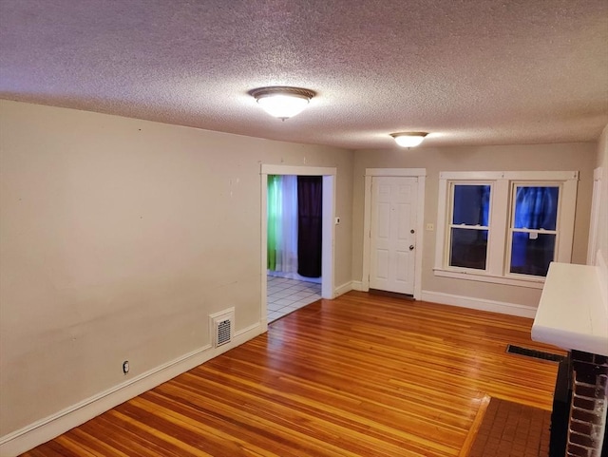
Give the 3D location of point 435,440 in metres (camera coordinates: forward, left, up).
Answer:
(2.94, -0.93, -1.49)

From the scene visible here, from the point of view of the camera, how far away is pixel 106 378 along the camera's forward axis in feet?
10.8

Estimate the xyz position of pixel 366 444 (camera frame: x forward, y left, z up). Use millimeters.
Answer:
(2900, -431, -1495)

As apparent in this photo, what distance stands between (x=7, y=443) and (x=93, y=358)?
0.70 m

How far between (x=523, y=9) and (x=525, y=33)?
0.23 meters

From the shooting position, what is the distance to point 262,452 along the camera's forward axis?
2803mm

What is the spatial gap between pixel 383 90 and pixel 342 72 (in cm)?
45

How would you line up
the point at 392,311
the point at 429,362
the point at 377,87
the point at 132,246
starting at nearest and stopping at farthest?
the point at 377,87 < the point at 132,246 < the point at 429,362 < the point at 392,311

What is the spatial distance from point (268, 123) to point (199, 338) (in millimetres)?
2197

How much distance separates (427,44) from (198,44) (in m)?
0.81

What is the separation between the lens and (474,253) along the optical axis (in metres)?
6.08

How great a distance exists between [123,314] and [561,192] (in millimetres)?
5231

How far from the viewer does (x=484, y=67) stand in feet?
5.82

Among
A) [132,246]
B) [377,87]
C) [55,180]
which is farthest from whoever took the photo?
[132,246]

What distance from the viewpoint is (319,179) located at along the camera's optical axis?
285 inches

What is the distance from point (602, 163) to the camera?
353cm

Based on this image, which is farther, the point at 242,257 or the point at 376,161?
the point at 376,161

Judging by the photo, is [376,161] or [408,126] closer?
[408,126]

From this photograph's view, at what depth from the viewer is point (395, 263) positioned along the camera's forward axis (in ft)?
21.6

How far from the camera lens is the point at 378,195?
21.7ft

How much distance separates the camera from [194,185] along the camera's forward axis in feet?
13.0

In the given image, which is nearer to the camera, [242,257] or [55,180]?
[55,180]

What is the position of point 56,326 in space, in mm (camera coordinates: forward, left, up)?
(2939, 1739, -688)
